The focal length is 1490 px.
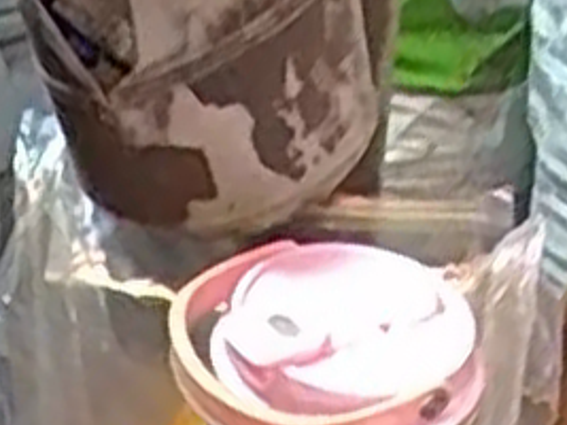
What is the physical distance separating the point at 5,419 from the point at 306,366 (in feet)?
0.591

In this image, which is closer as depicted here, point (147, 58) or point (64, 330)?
point (147, 58)

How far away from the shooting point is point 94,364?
0.555 metres

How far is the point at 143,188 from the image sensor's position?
1.624 feet

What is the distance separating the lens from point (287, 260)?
498 mm

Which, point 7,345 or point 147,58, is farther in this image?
point 7,345

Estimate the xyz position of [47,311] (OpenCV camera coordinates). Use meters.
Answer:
(-0.086, 0.036, 0.543)

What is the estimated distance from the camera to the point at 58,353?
0.549m

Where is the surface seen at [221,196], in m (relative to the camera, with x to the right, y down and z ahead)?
(-0.020, -0.005, 0.493)

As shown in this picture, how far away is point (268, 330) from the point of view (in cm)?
44.1

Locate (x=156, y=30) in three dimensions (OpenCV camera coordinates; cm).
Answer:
(-3.8, -5.5, 45.1)

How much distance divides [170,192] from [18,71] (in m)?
0.515

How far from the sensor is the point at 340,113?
507mm

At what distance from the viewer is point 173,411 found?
22.03 inches

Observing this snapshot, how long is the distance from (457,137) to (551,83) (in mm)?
185

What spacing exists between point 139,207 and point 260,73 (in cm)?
6.5

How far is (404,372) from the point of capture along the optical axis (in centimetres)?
44.8

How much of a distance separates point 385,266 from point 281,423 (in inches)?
3.14

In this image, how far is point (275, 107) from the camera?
0.482m

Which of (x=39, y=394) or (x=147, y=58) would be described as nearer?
(x=147, y=58)

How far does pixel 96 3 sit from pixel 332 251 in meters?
0.118
